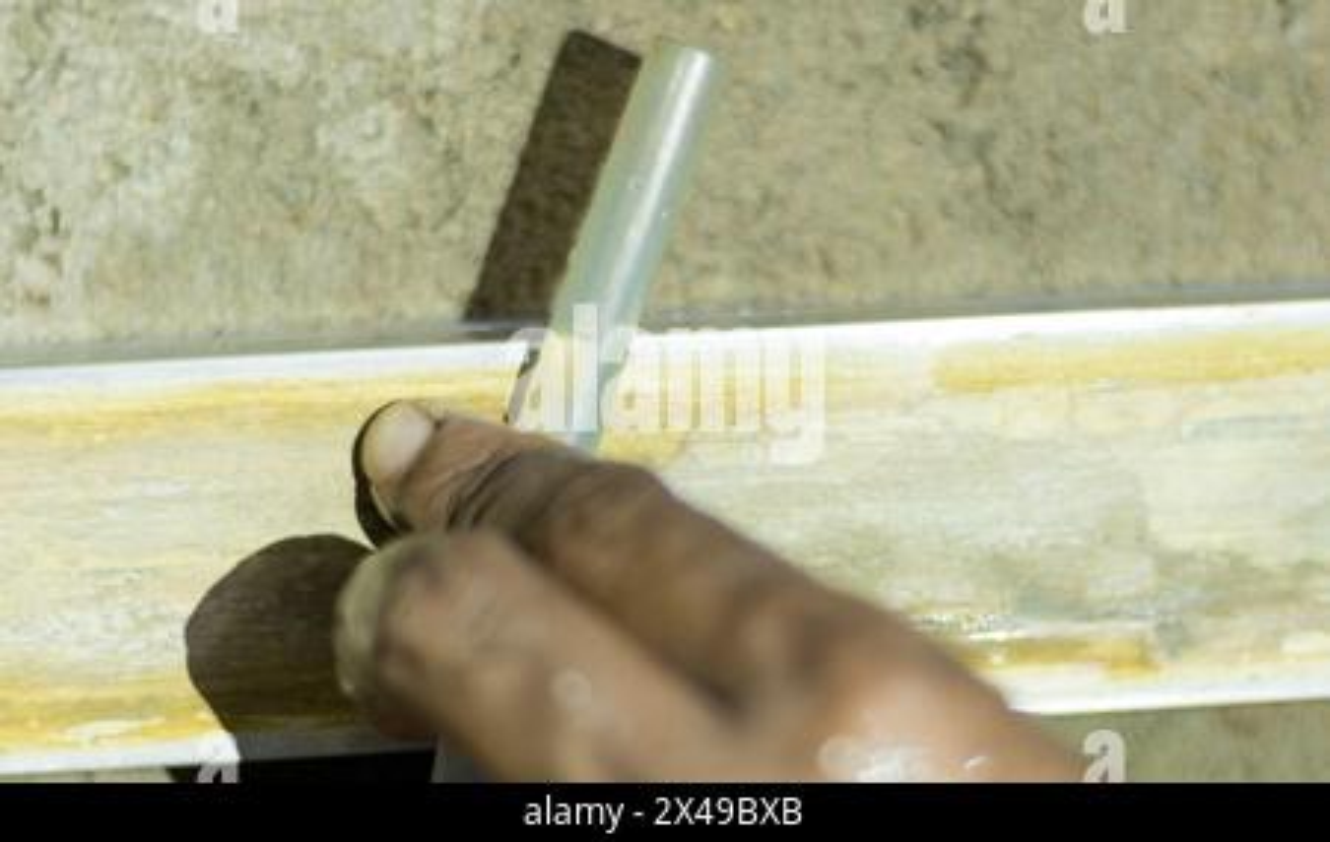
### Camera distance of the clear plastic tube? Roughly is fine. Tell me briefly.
The range from the camera to the clear plastic tube is 34cm.

